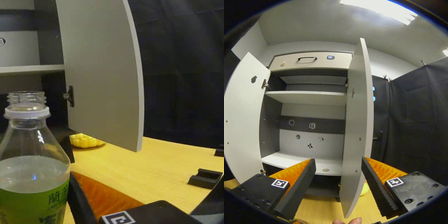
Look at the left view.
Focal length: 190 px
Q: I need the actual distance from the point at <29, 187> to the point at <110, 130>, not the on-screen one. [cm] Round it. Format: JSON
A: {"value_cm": 29}
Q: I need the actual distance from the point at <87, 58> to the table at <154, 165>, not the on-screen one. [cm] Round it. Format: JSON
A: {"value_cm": 41}
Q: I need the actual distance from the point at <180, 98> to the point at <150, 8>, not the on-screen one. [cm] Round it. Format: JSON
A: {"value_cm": 76}
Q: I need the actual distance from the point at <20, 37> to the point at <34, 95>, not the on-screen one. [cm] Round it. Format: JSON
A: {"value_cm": 69}
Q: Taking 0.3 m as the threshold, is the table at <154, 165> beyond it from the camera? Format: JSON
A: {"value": true}
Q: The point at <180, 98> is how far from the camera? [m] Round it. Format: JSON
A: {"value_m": 1.25}
